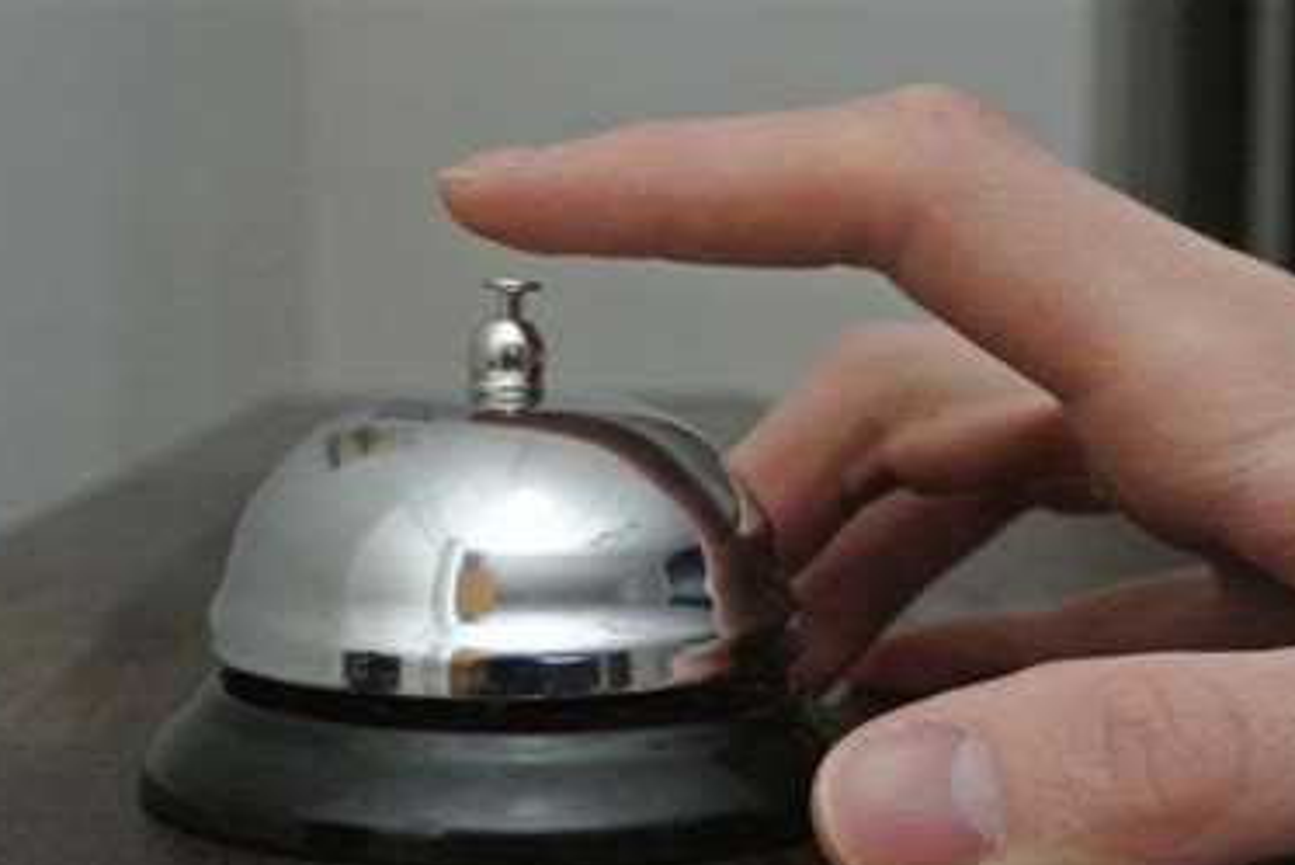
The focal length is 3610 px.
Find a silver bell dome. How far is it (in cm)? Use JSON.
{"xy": [505, 547], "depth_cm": 44.6}
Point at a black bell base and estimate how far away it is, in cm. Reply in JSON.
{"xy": [484, 786], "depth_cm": 43.6}
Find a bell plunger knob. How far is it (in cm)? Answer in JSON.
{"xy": [508, 352], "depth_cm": 47.4}
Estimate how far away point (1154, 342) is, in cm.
46.9
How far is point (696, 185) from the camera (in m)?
0.48
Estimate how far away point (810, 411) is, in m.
0.59
